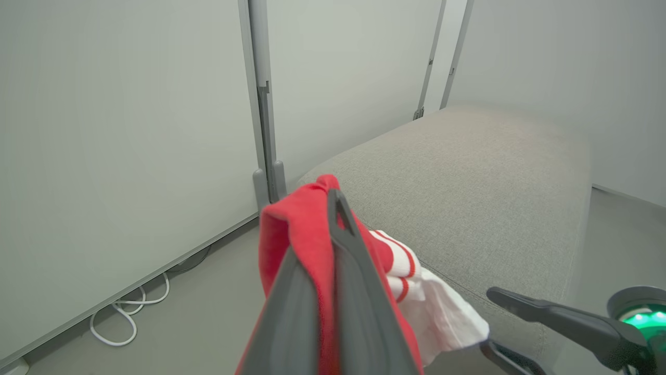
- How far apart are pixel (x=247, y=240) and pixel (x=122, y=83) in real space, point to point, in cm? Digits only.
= 58.6
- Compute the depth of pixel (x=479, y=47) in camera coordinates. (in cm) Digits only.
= 121.2
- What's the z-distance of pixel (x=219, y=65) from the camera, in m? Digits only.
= 0.603
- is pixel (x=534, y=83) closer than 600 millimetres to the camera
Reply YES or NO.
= NO
